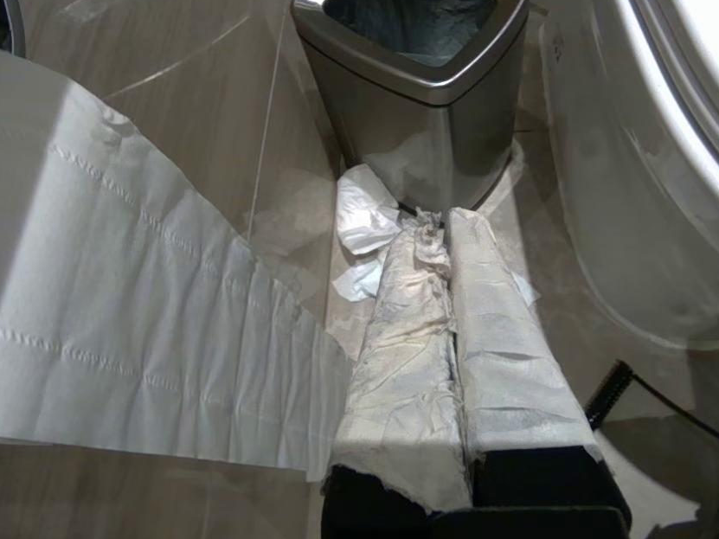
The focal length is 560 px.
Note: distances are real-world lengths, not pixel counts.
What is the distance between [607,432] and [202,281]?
577mm

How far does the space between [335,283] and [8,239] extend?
2.112 feet

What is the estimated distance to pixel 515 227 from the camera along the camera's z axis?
776mm

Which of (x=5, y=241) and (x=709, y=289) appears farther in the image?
(x=709, y=289)

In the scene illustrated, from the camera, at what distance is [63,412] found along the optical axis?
157 millimetres

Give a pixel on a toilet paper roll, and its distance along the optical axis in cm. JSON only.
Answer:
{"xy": [5, 250], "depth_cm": 14.5}

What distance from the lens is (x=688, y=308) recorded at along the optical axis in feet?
1.761

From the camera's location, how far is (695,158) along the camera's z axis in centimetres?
32.6

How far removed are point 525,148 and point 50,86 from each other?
0.748 metres

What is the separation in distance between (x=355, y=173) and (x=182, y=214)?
596 millimetres

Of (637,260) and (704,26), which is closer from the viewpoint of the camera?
(704,26)

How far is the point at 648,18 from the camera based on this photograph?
1.165 feet

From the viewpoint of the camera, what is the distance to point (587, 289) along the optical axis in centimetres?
72.2

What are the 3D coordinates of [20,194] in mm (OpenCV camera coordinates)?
(-88, -20, 151)

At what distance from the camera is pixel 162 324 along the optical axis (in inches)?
8.02

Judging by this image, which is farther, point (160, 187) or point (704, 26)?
point (704, 26)

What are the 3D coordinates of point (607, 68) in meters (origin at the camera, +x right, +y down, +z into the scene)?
(0.189, -0.152, 0.418)

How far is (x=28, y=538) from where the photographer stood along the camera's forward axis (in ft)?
0.873
